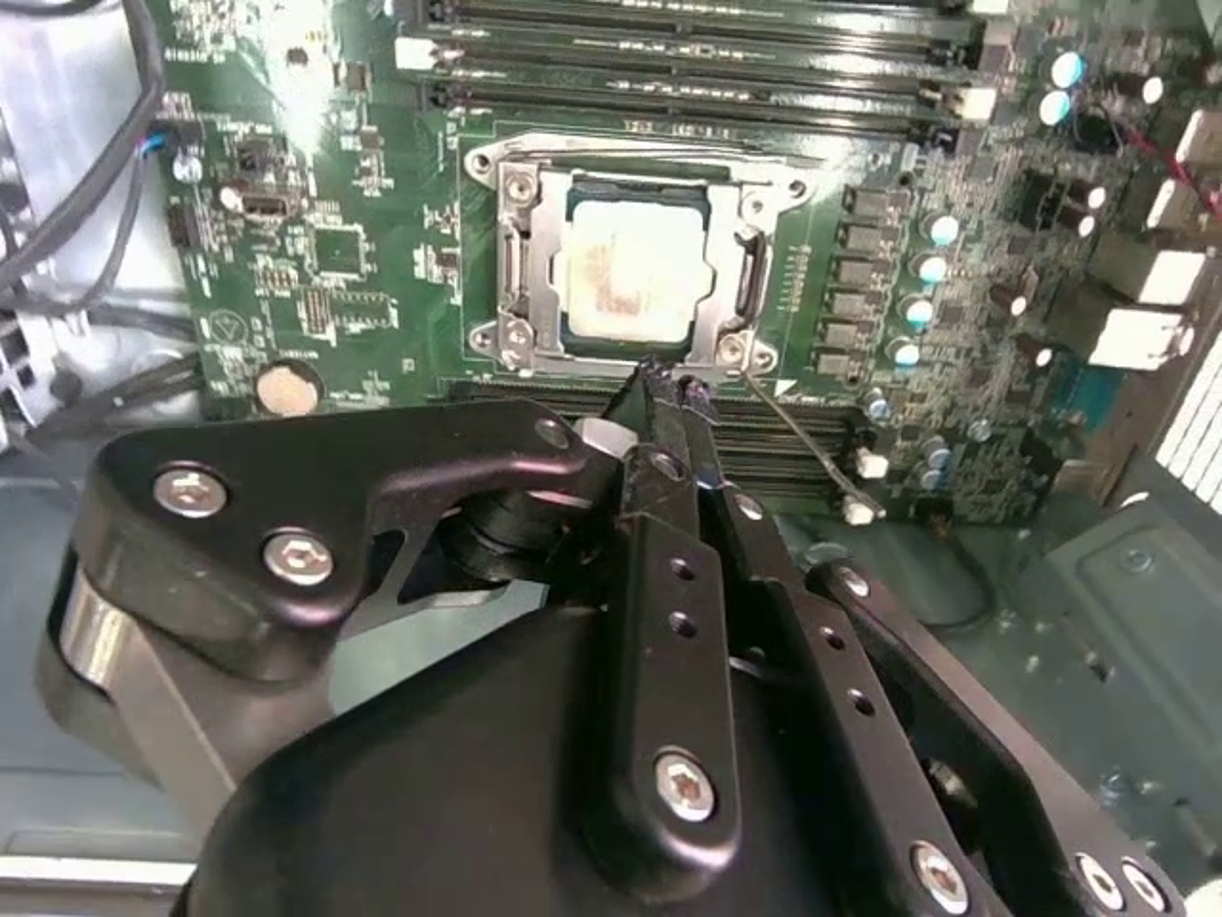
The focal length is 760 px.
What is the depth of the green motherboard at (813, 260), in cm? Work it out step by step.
Physical size ~ 30.2 cm
Edge pixels: (182, 260), (1203, 260)
Size in pixels = 1203 - 182 = 1021 px
Distance = focal length * physical size / size in pixels = 760 * 30.2 / 1021 = 22.5 cm
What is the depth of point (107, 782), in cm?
17.4
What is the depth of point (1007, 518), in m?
0.287
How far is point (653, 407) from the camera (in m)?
0.147
